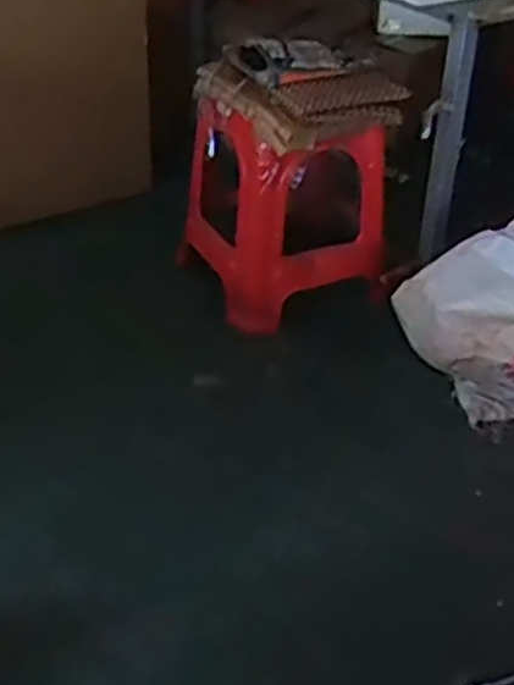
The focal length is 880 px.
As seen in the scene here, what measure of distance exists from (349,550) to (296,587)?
11.0 cm

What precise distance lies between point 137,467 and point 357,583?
0.423 metres

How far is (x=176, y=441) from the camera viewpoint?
5.197ft

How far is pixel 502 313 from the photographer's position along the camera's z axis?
1.650 m

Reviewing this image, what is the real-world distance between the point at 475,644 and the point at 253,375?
0.609 meters

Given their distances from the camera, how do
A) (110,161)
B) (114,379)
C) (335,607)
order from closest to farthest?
(335,607), (114,379), (110,161)

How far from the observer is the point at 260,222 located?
1.795 metres

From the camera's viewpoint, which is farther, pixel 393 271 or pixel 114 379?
pixel 393 271

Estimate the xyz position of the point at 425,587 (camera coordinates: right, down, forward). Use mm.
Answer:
(276, 401, 1467)

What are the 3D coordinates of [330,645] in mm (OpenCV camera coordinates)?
(117, 484, 1436)

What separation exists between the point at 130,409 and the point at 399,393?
517 mm

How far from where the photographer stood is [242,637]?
1.449 metres

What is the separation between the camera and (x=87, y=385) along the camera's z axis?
1616mm

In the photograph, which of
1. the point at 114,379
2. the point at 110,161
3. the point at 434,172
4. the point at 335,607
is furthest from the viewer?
the point at 110,161

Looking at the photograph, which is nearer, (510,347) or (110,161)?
(510,347)

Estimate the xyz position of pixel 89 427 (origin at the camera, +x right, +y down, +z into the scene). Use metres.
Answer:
(-0.295, 0.150, 1.557)

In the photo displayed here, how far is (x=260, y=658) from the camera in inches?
55.94

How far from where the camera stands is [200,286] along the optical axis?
1.822 meters

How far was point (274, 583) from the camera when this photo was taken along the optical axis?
4.895ft

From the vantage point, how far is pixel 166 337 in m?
1.699

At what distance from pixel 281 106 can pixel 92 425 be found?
2.235ft

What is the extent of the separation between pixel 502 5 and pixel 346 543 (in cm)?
105.9
